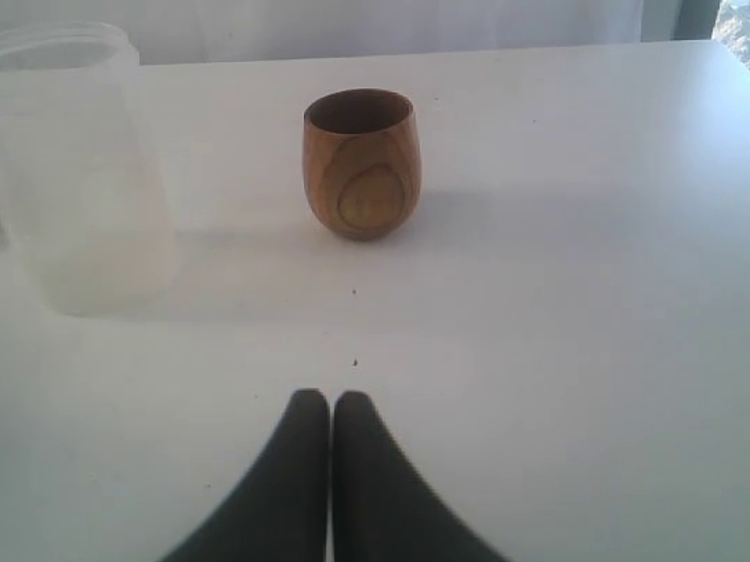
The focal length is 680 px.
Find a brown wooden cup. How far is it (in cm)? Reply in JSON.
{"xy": [361, 162], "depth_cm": 41.9}
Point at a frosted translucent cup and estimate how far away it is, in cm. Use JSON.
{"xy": [61, 171], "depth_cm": 35.7}
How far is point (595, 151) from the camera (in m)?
0.550
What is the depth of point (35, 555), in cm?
29.9
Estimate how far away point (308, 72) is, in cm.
76.1
